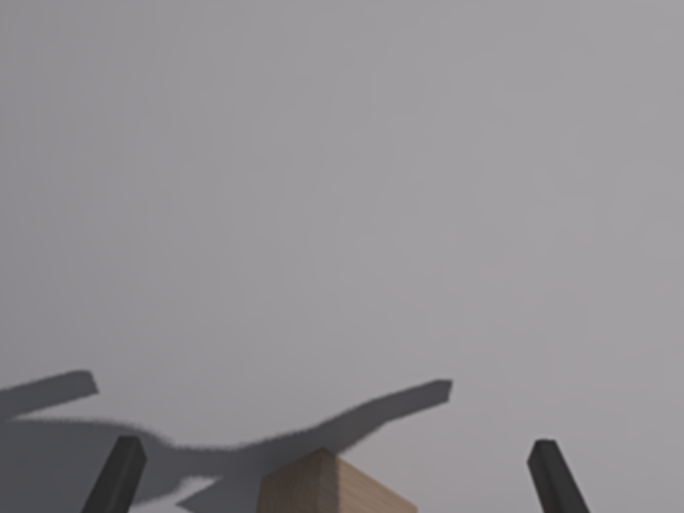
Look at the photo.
Question: Depth to the point at (39,229), please. Round it. Reply in plain English.
Answer: I'd estimate 0.12 m.

Question: Depth to the point at (419,413), please. Round it. Reply in plain English.
Answer: I'd estimate 0.16 m.

Question: Depth to the point at (203,60), please. Round it. Reply in plain English.
Answer: I'd estimate 0.09 m.

